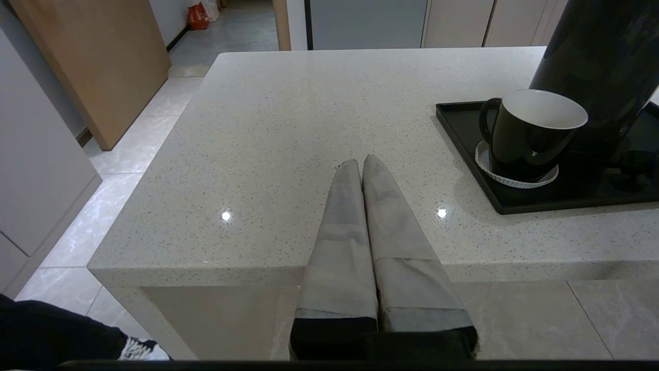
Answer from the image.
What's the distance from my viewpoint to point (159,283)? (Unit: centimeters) roughly 35.0 cm
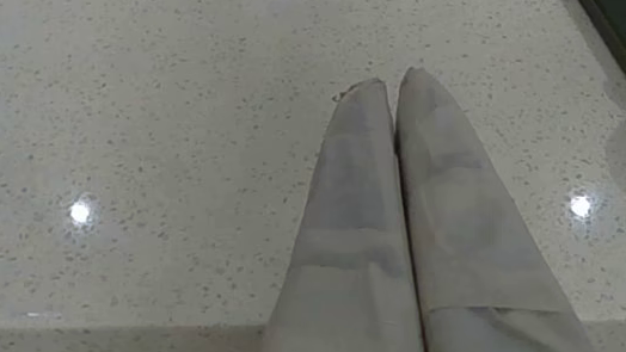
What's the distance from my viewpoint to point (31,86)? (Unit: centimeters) roughly 46.1 cm
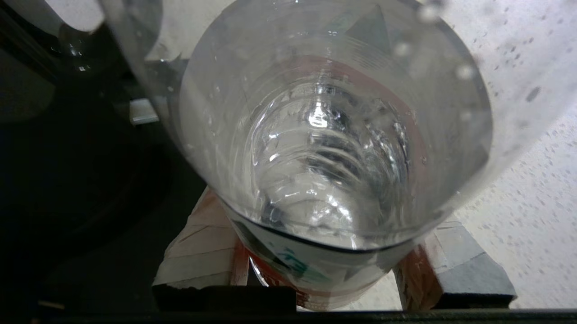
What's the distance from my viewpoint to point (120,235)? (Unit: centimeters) roughly 20.4 cm
